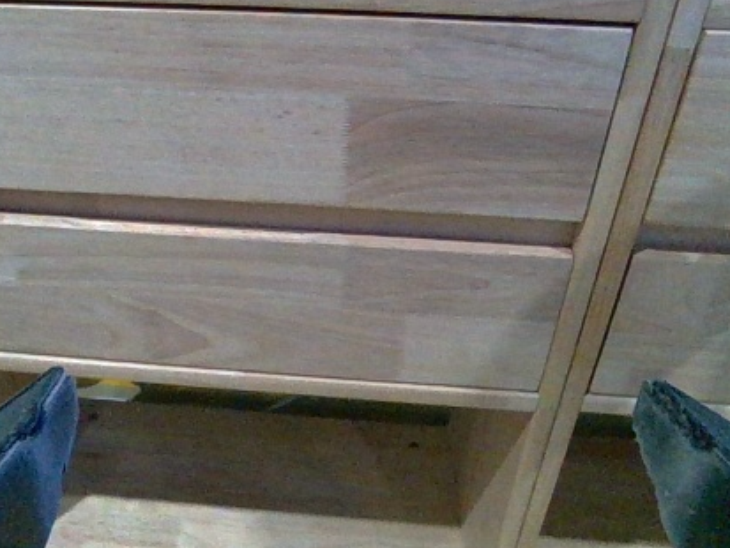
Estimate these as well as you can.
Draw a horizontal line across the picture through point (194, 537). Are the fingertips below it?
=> No.
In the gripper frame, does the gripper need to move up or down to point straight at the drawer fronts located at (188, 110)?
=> It's down in the gripper's frame.
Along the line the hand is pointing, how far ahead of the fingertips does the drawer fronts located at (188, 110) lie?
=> That'd be 36.3 centimetres.
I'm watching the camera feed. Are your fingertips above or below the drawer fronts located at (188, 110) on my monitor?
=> In the 2D image, the fingertips are below the drawer fronts located at (188, 110).
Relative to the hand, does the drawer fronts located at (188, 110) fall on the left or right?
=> From what I can see, left.
